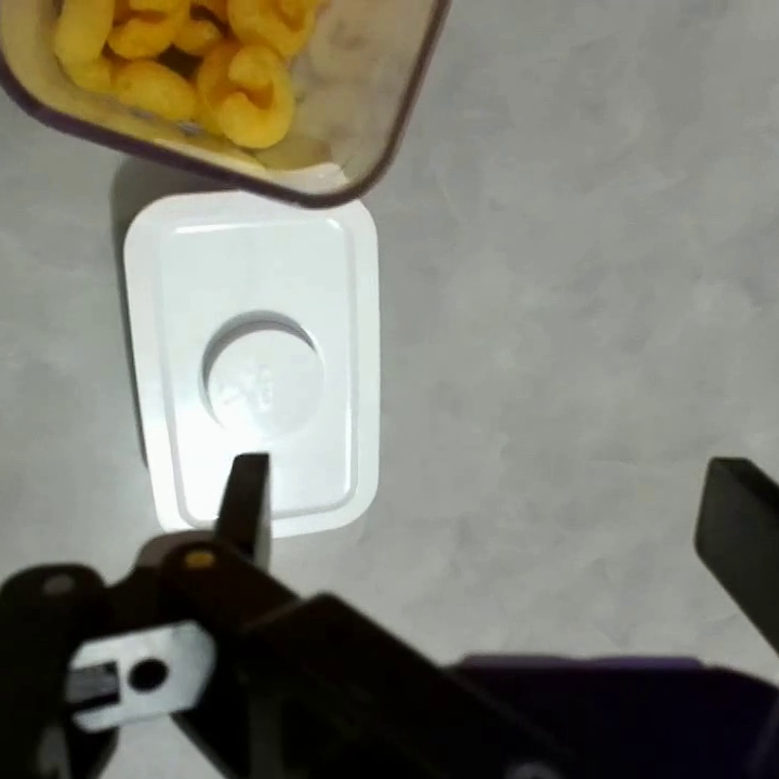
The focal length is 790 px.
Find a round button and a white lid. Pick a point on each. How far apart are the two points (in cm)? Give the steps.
Round button: pixel (263, 366), depth ≈ 35.3 cm
White lid: pixel (249, 266), depth ≈ 34.5 cm
Gap in the image plane ≈ 4.3 cm
Depth gap = 35.3 - 34.5 = 0.8 cm
Total distance = √(gap in the image plane² + depth gap²) = √(4.3² + 0.8²) = 4.4 cm
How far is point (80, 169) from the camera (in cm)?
33.1
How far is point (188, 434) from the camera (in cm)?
36.5
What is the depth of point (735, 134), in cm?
39.8
